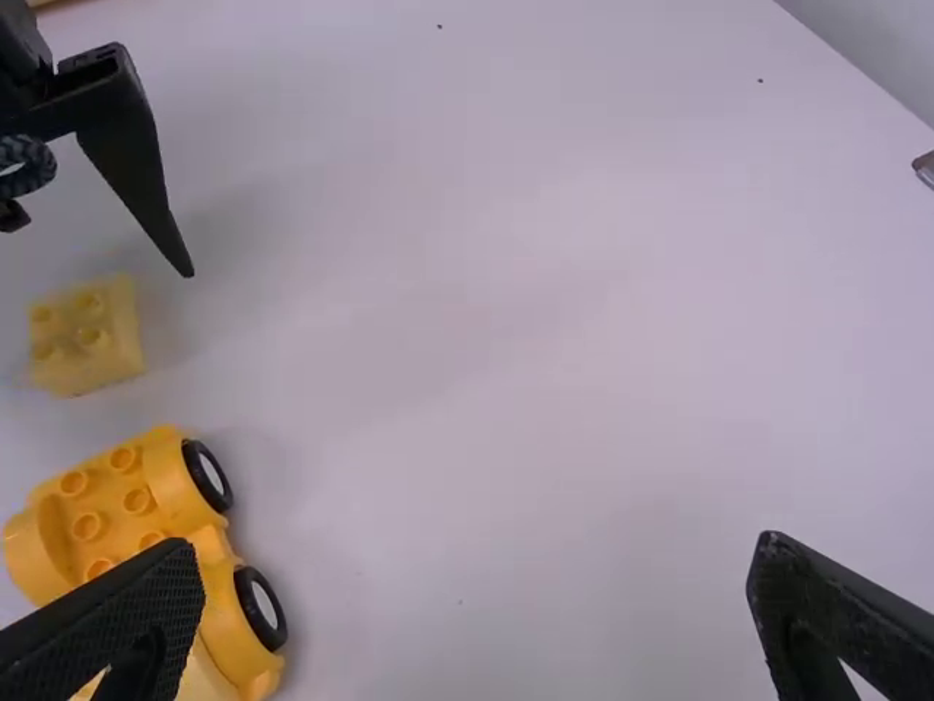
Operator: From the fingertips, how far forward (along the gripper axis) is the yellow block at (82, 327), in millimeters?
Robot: around 125 mm
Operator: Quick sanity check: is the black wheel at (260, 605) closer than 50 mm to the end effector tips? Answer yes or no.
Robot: no
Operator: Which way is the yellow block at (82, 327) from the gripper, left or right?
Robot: left
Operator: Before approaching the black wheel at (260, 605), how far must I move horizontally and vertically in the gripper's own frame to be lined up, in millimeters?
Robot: left by 65 mm, then down by 72 mm
